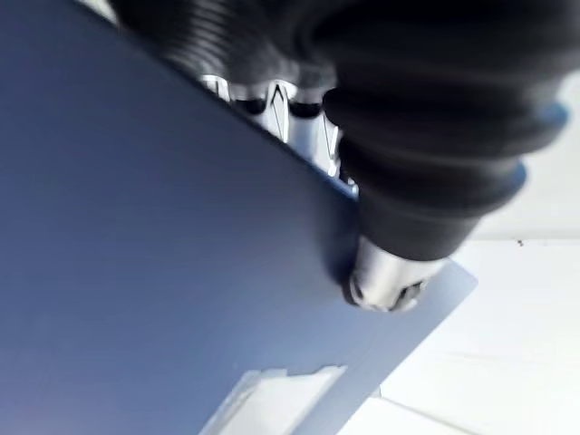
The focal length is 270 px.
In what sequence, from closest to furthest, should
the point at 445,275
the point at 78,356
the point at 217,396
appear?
the point at 78,356 → the point at 217,396 → the point at 445,275

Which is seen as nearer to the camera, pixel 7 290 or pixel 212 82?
pixel 7 290

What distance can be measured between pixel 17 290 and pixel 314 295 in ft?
0.244

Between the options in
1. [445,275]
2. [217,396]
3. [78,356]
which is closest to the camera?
[78,356]

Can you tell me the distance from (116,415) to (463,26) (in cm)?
11.8

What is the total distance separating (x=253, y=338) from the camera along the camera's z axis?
0.288 feet

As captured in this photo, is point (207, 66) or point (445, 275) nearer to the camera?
point (207, 66)

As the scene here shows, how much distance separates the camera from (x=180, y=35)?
0.062 m

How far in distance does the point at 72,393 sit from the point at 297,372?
71 millimetres

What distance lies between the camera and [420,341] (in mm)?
156

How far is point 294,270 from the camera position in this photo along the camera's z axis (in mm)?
86

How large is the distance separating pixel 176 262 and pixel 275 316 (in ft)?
0.123

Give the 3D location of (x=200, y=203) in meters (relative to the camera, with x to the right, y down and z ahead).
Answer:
(-0.023, -0.005, 0.065)

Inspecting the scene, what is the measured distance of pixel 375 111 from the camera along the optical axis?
2.02 inches

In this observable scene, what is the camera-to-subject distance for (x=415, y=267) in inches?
2.91

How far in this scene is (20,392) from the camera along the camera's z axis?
63 mm

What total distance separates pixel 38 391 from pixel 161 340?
2.9cm

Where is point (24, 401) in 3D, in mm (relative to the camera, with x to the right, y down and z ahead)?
(-66, 43, 65)

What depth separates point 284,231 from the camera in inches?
3.10

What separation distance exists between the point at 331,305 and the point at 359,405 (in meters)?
0.093

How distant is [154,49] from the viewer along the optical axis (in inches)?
1.91

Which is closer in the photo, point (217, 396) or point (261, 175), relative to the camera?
point (261, 175)

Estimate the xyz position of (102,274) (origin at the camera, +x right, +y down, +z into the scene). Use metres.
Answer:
(-0.043, 0.011, 0.060)
